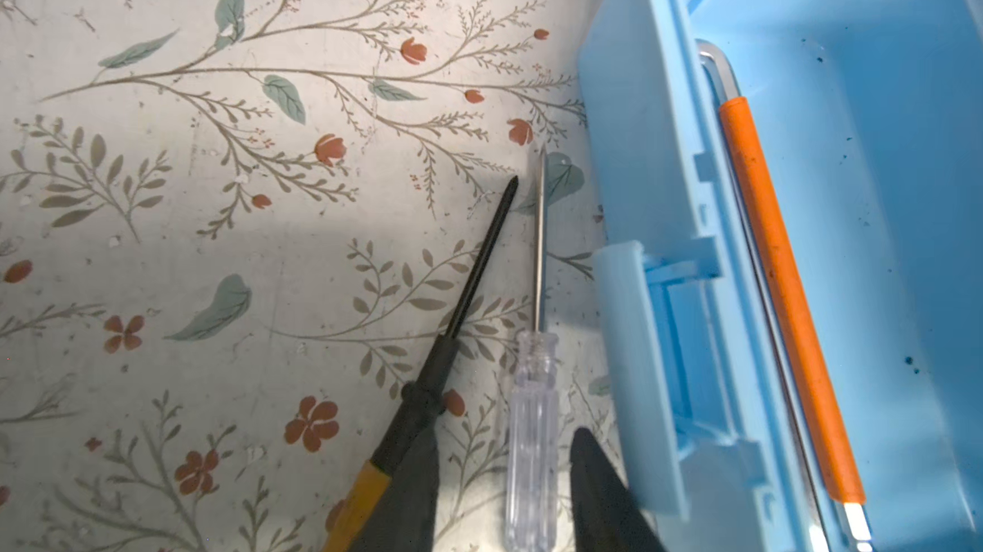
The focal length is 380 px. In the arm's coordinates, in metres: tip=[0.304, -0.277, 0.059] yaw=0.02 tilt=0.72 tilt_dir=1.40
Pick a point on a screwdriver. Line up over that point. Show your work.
Screwdriver: pixel (421, 393)
Where the gripper would land: (479, 417)
Gap right in the picture ≈ -0.021 m
Gap up in the picture ≈ 0.010 m
Picture right, in the arm's axes = (cos(yaw), sin(yaw)) = (cos(0.02), sin(0.02)) = (1.000, 0.020)
Picture up, in the arm's axes = (-sin(yaw), cos(yaw)) = (-0.020, 1.000)
Move = gap right · picture right + gap up · picture up = -0.021 · (1.000, 0.020) + 0.010 · (-0.020, 1.000) = (-0.021, 0.010) m
New position = tip + move = (0.304, -0.277) + (-0.021, 0.010) = (0.283, -0.267) m
Length of the move = √((-0.021)² + 0.010²) = 0.023 m
Lined up before moving (within 0.02 m)? 0.023 ≥ 0.02, so no
